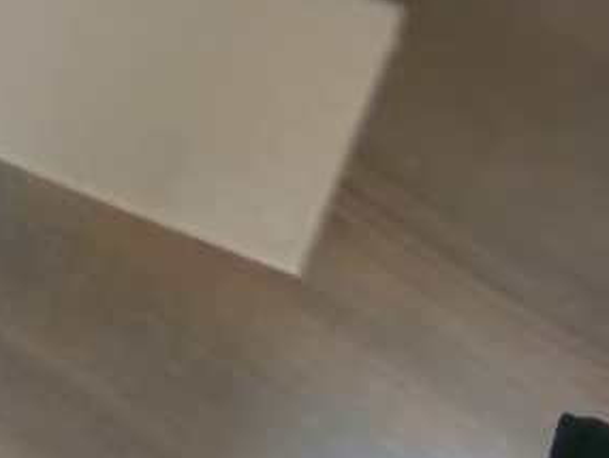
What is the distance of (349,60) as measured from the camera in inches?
12.96

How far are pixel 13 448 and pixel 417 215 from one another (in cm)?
29.0

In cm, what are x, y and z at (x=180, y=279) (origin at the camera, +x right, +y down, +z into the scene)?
(-7.8, 3.1, 42.8)

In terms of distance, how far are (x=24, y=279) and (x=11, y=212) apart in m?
0.043

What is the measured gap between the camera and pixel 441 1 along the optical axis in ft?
1.427

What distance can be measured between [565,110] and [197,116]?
238mm

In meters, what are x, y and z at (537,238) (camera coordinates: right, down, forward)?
(0.139, 0.005, 0.438)

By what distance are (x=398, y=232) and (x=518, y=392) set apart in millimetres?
119

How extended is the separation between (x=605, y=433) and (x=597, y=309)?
37.6 centimetres

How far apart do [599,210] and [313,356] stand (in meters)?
0.194

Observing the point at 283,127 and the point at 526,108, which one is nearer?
the point at 283,127

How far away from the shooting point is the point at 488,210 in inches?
17.19

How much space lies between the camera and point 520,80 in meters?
0.438

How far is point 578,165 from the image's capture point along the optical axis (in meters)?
0.439

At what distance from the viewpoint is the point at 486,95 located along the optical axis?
43.7 cm

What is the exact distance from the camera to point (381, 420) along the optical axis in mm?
434

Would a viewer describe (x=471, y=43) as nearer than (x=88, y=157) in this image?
No

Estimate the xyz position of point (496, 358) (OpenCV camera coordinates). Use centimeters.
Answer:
(11.4, 7.7, 43.7)

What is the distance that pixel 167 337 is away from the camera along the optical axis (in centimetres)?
42.8

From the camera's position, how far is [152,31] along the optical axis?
32.4 centimetres
